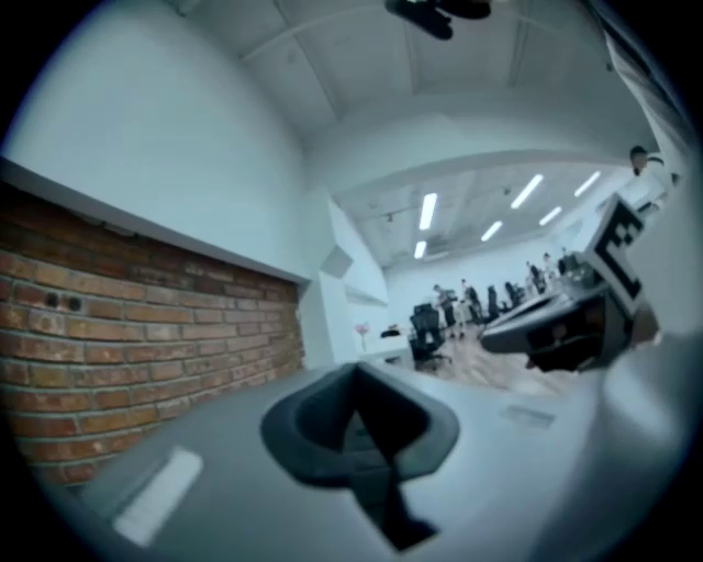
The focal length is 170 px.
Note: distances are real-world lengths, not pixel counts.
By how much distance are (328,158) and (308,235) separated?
0.876m

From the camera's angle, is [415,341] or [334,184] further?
[415,341]

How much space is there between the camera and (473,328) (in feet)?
13.076

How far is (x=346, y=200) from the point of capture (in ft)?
4.507

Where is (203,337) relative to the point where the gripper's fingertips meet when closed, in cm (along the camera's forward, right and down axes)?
(34.5, -53.9, 14.7)

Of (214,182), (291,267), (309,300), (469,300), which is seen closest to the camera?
(214,182)

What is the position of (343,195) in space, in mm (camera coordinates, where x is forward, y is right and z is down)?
(1317, -78, -734)

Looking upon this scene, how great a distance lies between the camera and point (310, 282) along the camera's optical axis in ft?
3.533

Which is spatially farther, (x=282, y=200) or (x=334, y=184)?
(x=334, y=184)

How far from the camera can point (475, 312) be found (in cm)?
399.7

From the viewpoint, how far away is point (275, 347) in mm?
780

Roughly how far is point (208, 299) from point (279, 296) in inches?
16.81

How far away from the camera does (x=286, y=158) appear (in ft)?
3.569

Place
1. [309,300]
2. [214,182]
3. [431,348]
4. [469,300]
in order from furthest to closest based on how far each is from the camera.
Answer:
1. [469,300]
2. [431,348]
3. [309,300]
4. [214,182]

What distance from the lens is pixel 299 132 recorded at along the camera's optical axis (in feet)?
4.644

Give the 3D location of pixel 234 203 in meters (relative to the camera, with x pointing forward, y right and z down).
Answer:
(0.572, -0.497, -0.330)

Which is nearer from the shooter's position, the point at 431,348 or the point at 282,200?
the point at 282,200

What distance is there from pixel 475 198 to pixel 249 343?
460.9cm

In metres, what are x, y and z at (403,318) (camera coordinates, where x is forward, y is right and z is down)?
(4.995, 1.610, 1.179)

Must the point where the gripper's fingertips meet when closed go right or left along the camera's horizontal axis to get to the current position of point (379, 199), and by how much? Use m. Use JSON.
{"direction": "right", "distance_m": 0.485}

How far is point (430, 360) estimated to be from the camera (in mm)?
2787

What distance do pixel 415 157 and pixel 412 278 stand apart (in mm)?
4436

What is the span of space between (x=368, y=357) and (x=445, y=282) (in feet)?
14.512

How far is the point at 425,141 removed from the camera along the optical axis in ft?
3.603

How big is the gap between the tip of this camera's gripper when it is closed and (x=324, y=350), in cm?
96.0

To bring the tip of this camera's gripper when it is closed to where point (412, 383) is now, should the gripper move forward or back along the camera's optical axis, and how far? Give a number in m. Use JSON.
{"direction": "back", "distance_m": 0.040}

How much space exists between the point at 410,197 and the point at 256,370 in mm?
3385
